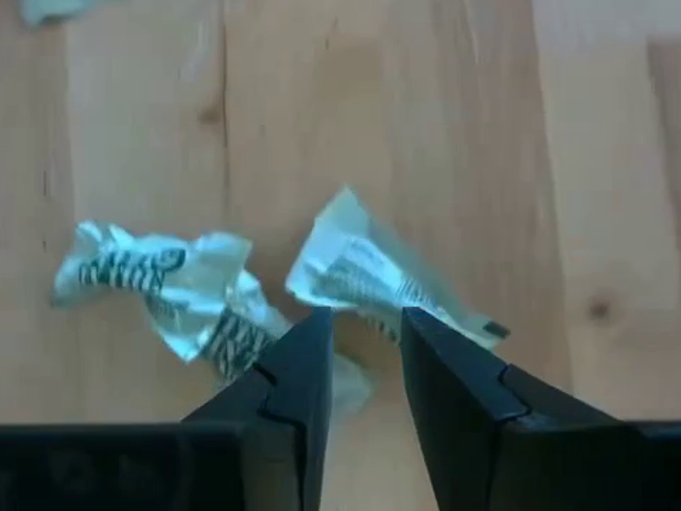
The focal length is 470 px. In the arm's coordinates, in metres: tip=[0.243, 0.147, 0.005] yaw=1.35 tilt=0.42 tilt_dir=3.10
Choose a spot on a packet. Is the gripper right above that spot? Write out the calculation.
Packet: pixel (361, 274)
Where the gripper would land: (378, 327)
Offset right in the image ~ -0.005 m
Offset up in the image ~ 0.013 m
Image right, in the arm's axes = (cos(yaw), sin(yaw)) = (cos(1.35), sin(1.35)) = (0.219, 0.976)
Image up, in the arm's axes = (-sin(yaw), cos(yaw)) = (-0.976, 0.219)
Move = offset right * image right + offset up * image up = -0.005 * (0.219, 0.976) + 0.013 * (-0.976, 0.219) = (-0.014, -0.002) m
Target = tip + move = (0.243, 0.147) + (-0.014, -0.002) = (0.229, 0.145) m
Length of the move = sqrt((-0.014)**2 + (-0.002)**2) = 0.014 m
Lined up (within 0.02 m)? 0.014 < 0.02, so yes
